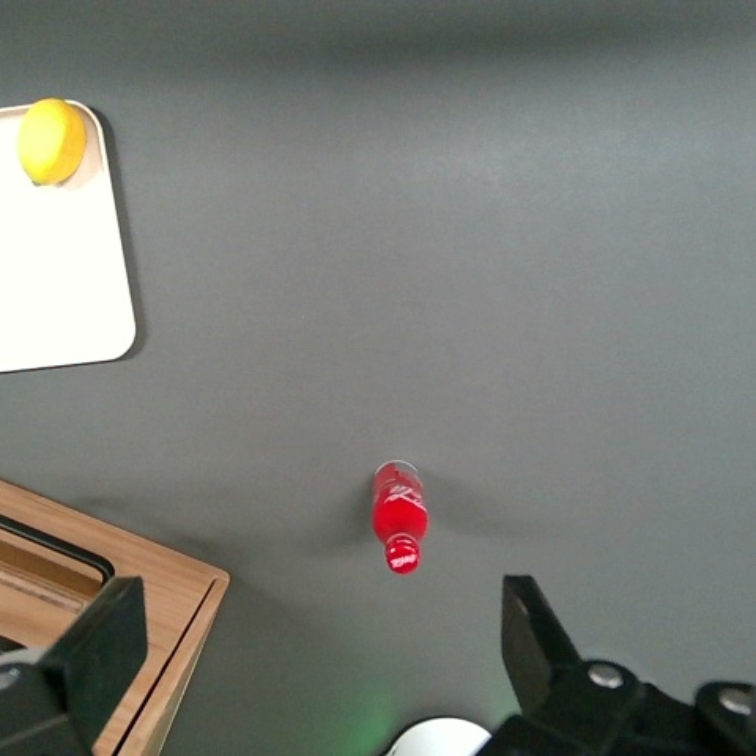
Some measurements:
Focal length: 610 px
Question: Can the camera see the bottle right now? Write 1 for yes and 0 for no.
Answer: 1

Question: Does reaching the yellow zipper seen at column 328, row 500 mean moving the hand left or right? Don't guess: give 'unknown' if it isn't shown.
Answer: unknown

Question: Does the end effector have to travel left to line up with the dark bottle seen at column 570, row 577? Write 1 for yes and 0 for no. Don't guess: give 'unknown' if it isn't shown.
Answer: unknown

